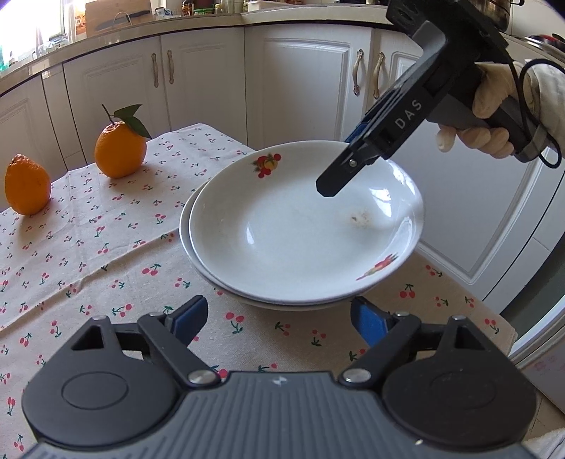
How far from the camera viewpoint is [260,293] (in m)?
0.15

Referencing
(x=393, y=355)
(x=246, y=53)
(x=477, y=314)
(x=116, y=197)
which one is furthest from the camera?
(x=246, y=53)

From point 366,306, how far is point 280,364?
0.08 metres

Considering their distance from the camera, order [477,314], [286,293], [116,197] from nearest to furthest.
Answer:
[286,293] < [477,314] < [116,197]

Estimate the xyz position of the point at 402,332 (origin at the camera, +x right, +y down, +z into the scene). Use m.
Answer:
(0.042, 0.033, 0.080)

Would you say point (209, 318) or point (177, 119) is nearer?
point (209, 318)

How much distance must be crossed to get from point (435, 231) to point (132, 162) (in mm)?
792

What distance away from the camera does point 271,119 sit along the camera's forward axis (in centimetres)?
107.0

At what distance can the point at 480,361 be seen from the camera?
5.3 cm

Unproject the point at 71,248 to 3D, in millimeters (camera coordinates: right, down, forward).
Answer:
(-232, 12, 226)

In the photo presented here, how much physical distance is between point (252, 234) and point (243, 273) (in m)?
0.04

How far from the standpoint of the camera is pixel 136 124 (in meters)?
0.30

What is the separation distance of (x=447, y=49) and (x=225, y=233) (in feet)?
0.69

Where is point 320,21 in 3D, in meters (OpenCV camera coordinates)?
(0.127, -0.679, 0.613)

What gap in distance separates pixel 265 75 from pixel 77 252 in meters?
1.02

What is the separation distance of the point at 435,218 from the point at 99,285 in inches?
31.58

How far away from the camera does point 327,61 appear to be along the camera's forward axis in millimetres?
691

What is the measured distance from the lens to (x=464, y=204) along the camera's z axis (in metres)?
0.59

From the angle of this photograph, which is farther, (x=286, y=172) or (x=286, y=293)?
(x=286, y=172)

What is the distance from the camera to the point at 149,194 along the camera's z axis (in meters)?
0.30

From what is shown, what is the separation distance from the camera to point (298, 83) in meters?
0.84

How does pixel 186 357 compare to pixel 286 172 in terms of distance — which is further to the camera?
pixel 286 172

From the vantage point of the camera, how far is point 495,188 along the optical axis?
1.611 feet
